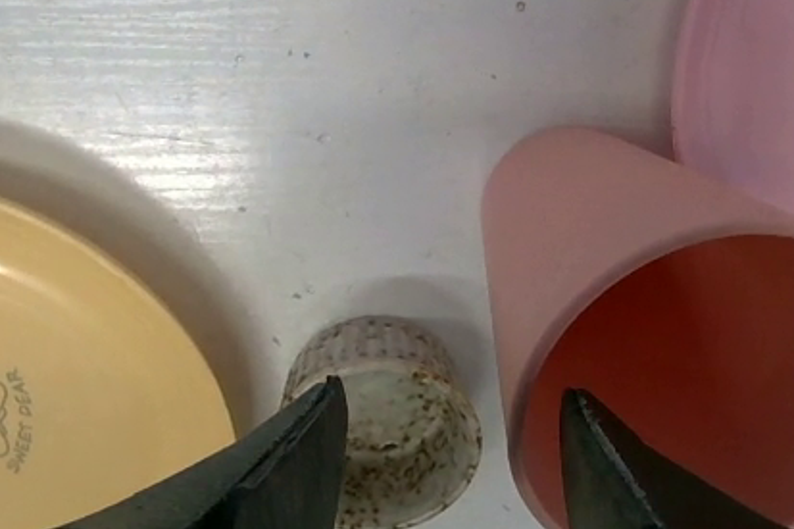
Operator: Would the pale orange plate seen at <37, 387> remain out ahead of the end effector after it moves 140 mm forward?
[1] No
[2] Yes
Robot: [1] No
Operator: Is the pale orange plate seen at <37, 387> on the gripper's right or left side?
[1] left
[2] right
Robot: [1] left
